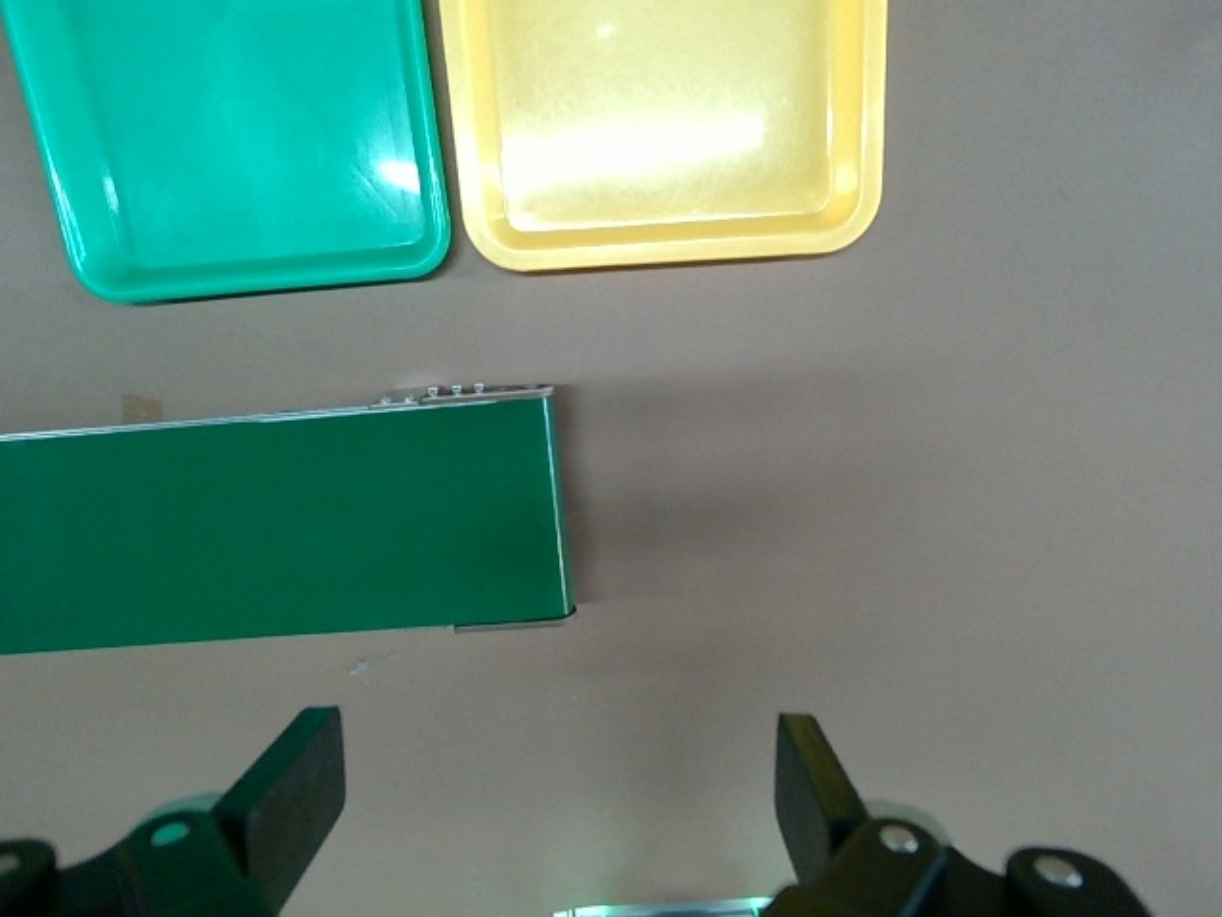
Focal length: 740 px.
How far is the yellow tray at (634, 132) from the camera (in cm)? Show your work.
Real size ≈ 26.4 cm
Opposite edges: (455, 135), (881, 135)
Apparent size = 881 − 455 = 426 px
Depth = focal length × real size ÷ apparent size = 740 × 26.4 ÷ 426 = 45.9 cm
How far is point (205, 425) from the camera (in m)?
0.46
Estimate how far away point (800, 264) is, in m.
0.50
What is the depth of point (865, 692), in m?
0.59
